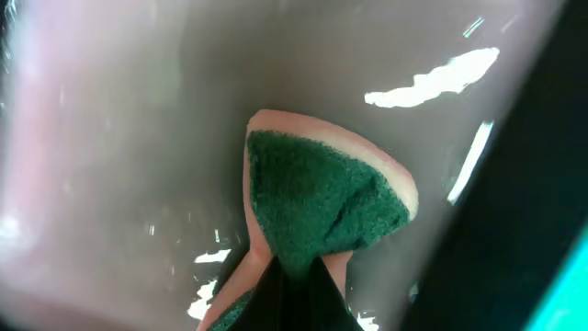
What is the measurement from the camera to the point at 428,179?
0.337 ft

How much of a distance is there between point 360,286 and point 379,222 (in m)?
0.03

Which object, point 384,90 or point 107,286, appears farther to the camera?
point 107,286

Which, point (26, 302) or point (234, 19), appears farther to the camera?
point (26, 302)

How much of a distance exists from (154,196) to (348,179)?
0.07 metres

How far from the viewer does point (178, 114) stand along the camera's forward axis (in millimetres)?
106

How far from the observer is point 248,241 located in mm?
114

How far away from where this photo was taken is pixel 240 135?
0.345 ft

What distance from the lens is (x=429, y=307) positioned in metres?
0.11

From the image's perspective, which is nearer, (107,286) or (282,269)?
(282,269)

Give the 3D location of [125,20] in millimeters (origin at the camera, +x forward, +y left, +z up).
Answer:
(100, 58, 50)

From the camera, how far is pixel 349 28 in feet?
0.31

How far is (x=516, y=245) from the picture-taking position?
10.2 centimetres

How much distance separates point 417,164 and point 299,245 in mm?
50

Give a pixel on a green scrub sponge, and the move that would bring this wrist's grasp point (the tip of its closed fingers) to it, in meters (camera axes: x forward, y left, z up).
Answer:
[316, 199], offset (-0.008, -0.007, 0.024)

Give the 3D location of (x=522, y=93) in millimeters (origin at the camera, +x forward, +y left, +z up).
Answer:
(94, -72, 23)

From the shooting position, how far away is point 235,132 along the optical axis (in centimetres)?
10.5

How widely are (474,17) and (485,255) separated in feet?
0.26
